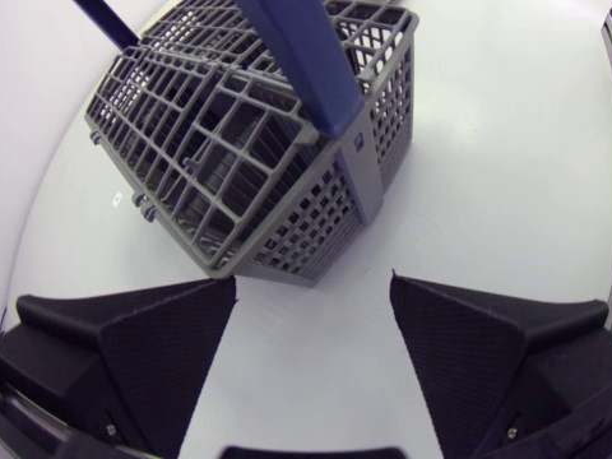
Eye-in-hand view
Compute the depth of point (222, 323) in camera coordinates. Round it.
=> 10 centimetres.
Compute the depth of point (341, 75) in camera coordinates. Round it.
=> 8 centimetres.
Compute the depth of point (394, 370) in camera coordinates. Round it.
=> 18 centimetres.
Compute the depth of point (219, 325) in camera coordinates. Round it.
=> 9 centimetres.
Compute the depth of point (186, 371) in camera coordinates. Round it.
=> 7 centimetres.
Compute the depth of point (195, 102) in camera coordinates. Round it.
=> 13 centimetres.
